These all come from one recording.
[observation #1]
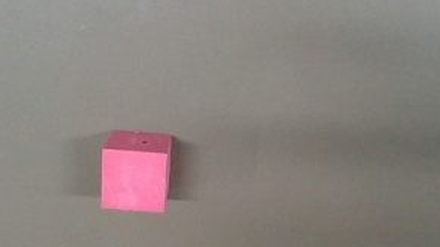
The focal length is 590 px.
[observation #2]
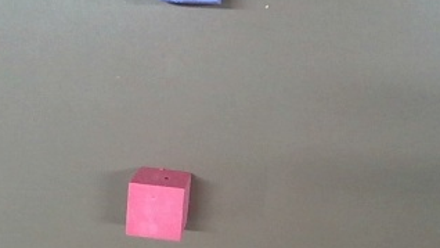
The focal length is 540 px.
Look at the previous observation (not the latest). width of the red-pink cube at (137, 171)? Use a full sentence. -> The width of the red-pink cube at (137, 171) is 6.3 centimetres.
